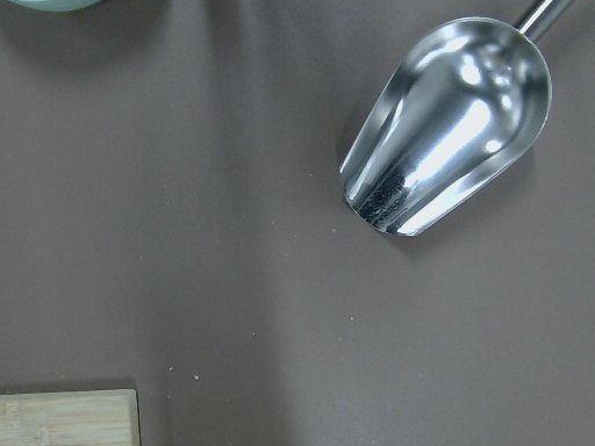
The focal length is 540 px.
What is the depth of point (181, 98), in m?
0.39
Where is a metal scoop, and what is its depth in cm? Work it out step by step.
Position in the image: (463, 107)
Opposite edges: (412, 48), (538, 135)
Size in pixels = √((538 - 412)² + (135 - 48)²) = 153 px
Actual size ≈ 9.6 cm
Depth = focal length × actual size / size in pixels = 540 × 9.6 / 153 = 33.9 cm
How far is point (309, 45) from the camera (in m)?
0.39
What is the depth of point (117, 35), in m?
0.40
